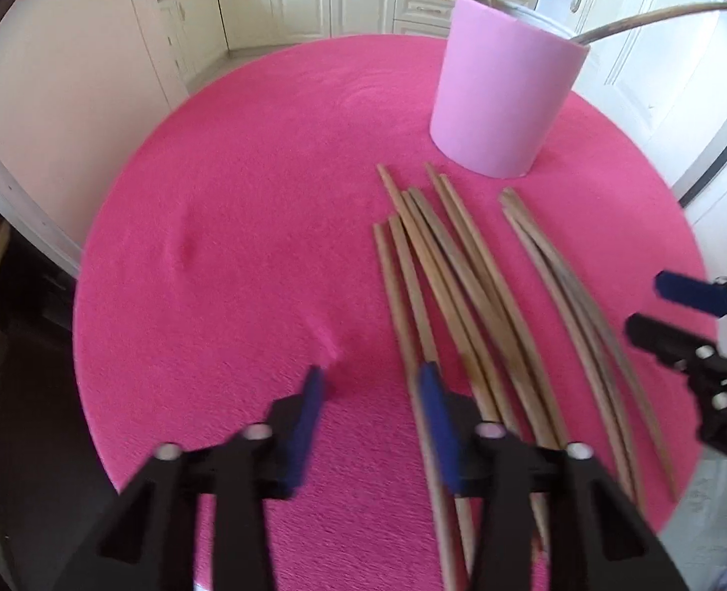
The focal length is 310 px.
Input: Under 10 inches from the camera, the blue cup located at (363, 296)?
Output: I don't see a blue cup.
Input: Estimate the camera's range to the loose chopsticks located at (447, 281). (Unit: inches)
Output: 5.7 inches
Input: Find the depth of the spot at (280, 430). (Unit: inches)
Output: 3.2 inches
